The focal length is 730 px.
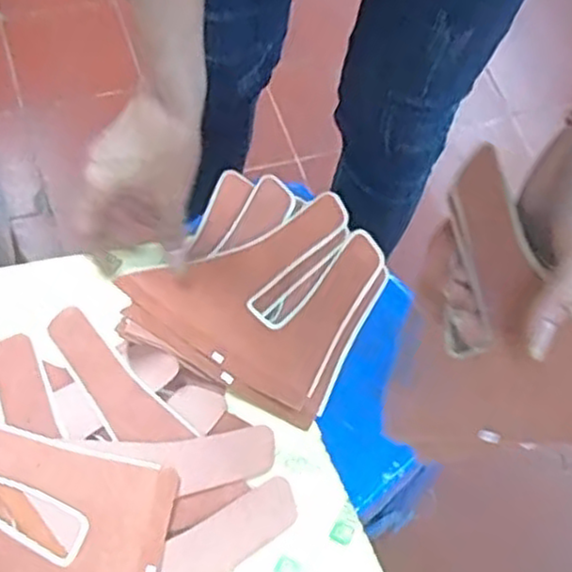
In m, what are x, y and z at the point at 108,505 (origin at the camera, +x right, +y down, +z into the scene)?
(-0.110, 0.137, 0.435)

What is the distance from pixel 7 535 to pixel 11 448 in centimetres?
5.3

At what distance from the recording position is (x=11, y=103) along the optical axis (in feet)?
3.991

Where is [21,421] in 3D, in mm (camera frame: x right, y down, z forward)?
(-169, 87, 452)

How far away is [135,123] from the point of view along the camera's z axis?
47.1 cm

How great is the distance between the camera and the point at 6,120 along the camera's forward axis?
3.942 ft

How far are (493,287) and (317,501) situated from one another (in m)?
0.186

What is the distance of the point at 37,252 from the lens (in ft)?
3.595

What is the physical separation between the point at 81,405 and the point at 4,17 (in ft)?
3.340

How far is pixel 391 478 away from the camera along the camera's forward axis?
50.5 cm

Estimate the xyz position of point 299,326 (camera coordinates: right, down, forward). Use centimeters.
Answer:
(1.0, 3.3, 55.1)

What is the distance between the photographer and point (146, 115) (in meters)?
0.465

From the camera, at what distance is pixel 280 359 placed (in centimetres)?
53.4

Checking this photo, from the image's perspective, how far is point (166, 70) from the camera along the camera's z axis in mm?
446

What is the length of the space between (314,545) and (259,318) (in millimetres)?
171

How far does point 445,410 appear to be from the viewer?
0.427 metres
